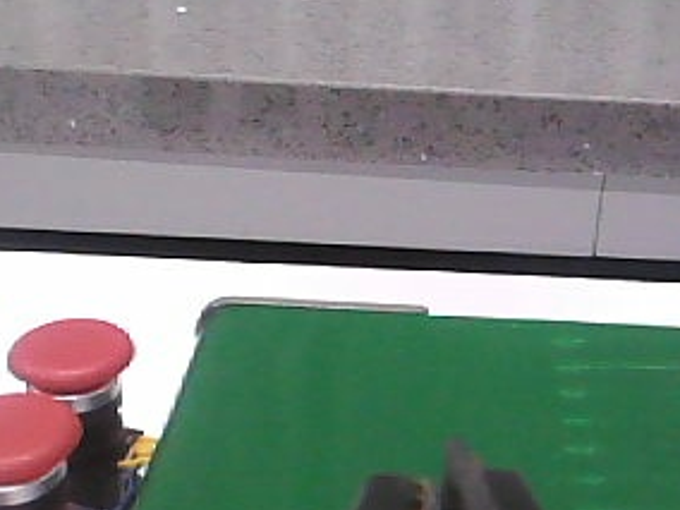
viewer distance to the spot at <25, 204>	60.4cm
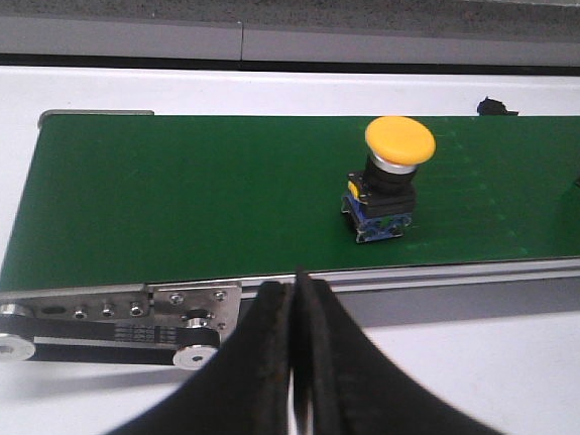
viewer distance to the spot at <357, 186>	29.3cm
